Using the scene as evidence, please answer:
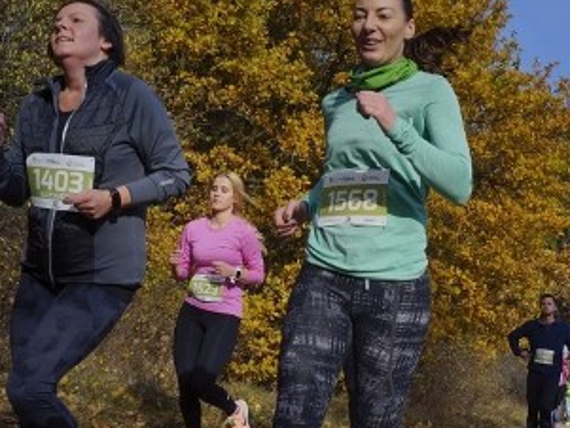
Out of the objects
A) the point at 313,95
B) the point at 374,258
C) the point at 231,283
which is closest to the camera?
the point at 374,258

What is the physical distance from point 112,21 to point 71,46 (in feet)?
1.10

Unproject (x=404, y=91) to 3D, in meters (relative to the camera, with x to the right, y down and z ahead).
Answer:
(0.48, -0.50, 3.55)

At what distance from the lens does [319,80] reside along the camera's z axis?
16.8 meters

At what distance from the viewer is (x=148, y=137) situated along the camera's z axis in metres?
3.94

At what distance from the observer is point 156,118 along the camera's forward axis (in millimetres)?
3990

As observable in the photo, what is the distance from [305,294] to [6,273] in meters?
8.53

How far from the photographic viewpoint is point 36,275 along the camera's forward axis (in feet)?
12.7

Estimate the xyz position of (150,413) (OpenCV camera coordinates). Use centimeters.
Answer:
(-139, 209, 933)

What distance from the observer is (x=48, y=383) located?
365cm

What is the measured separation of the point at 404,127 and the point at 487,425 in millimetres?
17789

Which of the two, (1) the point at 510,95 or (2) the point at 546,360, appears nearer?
(2) the point at 546,360

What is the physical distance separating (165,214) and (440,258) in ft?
16.6

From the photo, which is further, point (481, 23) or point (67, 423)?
point (481, 23)

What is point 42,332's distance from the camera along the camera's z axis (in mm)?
3694

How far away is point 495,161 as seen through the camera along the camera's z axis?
16876 millimetres

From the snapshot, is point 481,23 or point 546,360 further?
point 481,23

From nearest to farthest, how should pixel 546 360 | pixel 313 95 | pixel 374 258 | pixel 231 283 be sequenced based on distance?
1. pixel 374 258
2. pixel 231 283
3. pixel 546 360
4. pixel 313 95

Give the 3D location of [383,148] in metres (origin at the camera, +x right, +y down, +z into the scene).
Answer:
(0.39, -0.26, 3.47)

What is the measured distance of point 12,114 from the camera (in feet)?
37.8

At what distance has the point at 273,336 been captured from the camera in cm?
1489

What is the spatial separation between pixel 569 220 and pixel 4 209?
11.0 metres

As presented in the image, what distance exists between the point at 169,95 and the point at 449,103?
1257 centimetres
